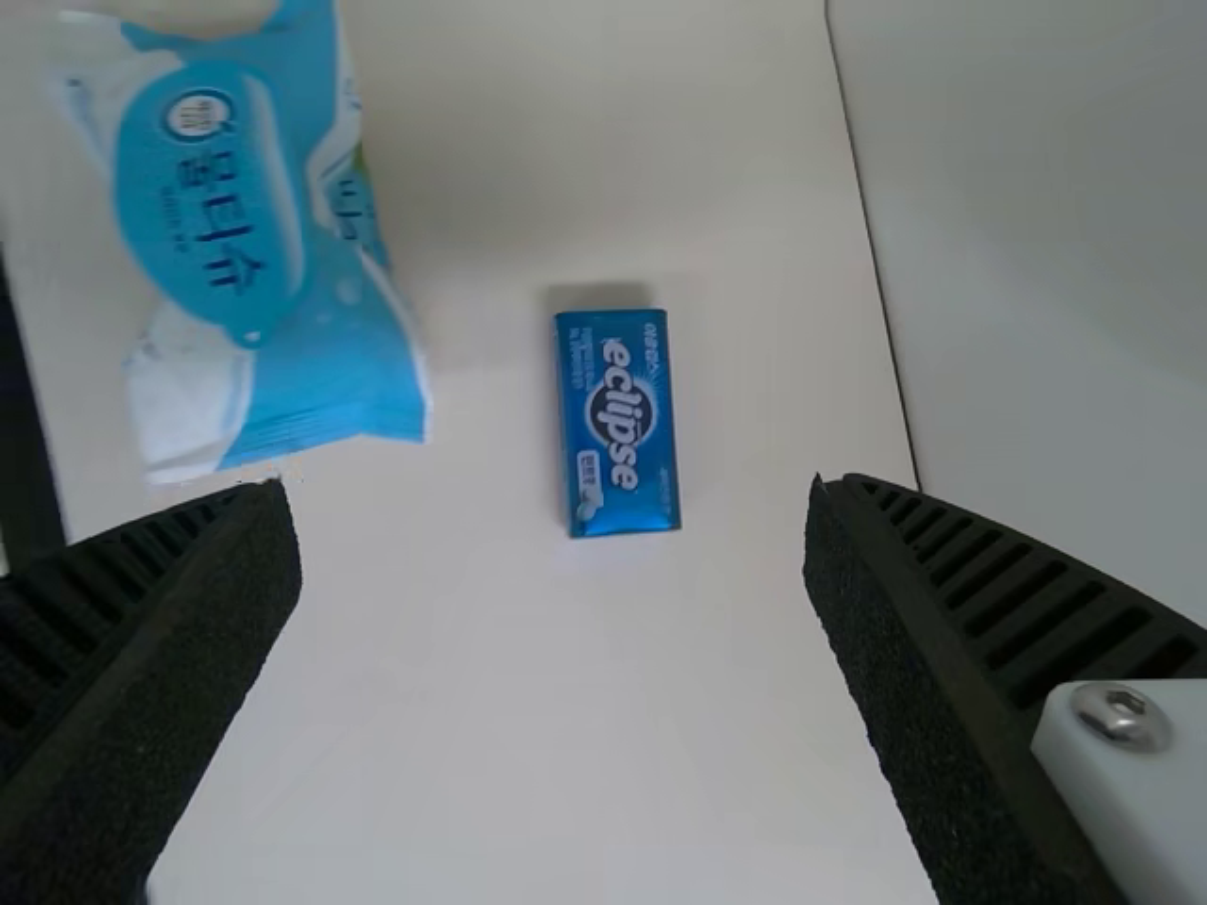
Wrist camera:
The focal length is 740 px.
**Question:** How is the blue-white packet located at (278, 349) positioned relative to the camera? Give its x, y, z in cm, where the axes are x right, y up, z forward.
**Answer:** [-9.0, 2.8, 20.4]

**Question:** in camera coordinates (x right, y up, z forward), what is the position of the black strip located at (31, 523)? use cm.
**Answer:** [-18.3, -2.3, 23.4]

